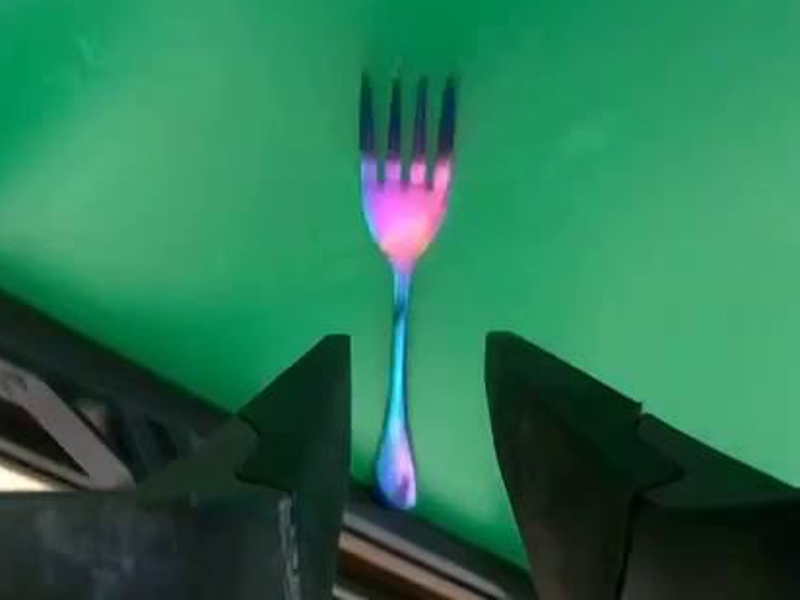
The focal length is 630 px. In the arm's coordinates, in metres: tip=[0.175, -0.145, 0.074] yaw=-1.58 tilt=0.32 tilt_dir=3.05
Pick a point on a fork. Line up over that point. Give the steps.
Fork: pixel (402, 185)
Spot straight below the gripper: (403, 120)
Error right in the picture ≈ 0.000 m
Error up in the picture ≈ -0.020 m
Picture right, in the arm's axes = (cos(yaw), sin(yaw)) = (cos(-1.58), sin(-1.58)) = (-0.009, -1.000)
Picture up, in the arm's axes = (-sin(yaw), cos(yaw)) = (1.000, -0.009)
Move = error right × picture right + error up × picture up = 0.000 × (-0.009, -1.000) + (-0.020) × (1.000, -0.009) = (-0.020, 0.000) m
Target = tip + move = (0.175, -0.145) + (-0.020, 0.000) = (0.155, -0.145) m
Length of the move = √((-0.020)² + 0.000²) = 0.02000 m
Already lined up (within 0.02 m)? 0.02000 ≥ 0.02, so no
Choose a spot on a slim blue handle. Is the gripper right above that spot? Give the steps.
Slim blue handle: pixel (395, 463)
Spot straight below the gripper: (403, 120)
Error right in the picture ≈ 0.003 m
Error up in the picture ≈ -0.163 m
Picture right, in the arm's axes = (cos(yaw), sin(yaw)) = (cos(-1.58), sin(-1.58)) = (-0.009, -1.000)
Picture up, in the arm's axes = (-sin(yaw), cos(yaw)) = (1.000, -0.009)
Move = error right × picture right + error up × picture up = 0.003 × (-0.009, -1.000) + (-0.163) × (1.000, -0.009) = (-0.163, -0.002) m
Target = tip + move = (0.175, -0.145) + (-0.163, -0.002) = (0.012, -0.147) m
Length of the move = √((-0.163)² + (-0.002)²) = 0.163 m
Lined up (within 0.02 m)? 0.163 ≥ 0.02, so no
